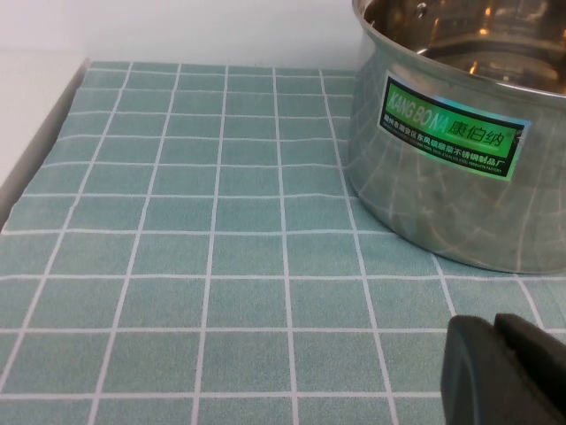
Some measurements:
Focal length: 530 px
Give the depth of the green label relative to the camera. In cm, please. Tell me briefly.
Answer:
In this image, the depth of the green label is roughly 30.4 cm.
What is the real-world size of the green label at its longest? In cm, please. Tell me briefly.
Answer:
In the real world, the longest dimension of the green label is about 8.4 cm.
